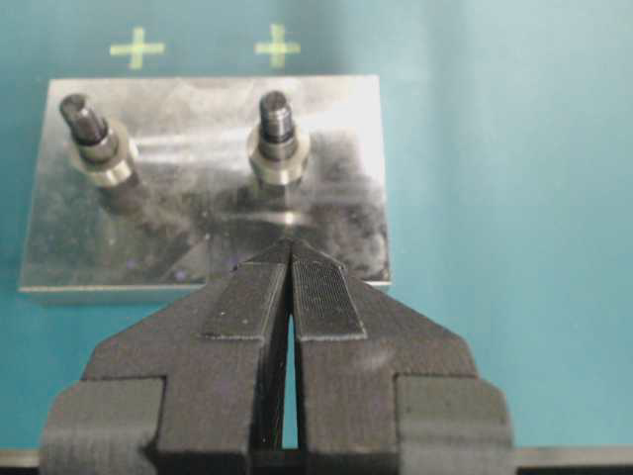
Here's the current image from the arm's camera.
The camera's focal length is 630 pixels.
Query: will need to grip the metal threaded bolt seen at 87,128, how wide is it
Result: 0.010 m.
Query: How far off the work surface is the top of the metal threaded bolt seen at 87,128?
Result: 0.078 m.
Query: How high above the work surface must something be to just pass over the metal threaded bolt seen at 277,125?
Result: 0.078 m.
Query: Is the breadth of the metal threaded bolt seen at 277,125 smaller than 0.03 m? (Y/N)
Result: Y.
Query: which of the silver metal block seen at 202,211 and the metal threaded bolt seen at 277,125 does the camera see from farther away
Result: The silver metal block.
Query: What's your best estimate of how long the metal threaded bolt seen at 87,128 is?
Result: 0.021 m.
